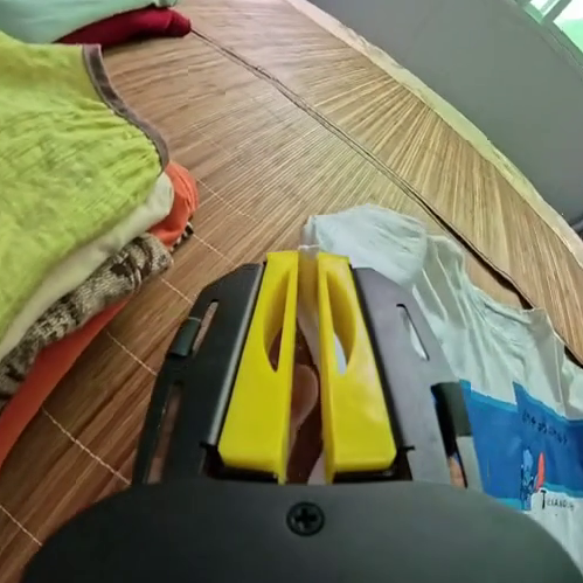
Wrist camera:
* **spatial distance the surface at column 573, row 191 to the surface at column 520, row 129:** 76 centimetres.
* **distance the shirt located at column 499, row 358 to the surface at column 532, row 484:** 24 centimetres.
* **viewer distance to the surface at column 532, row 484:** 42 centimetres.
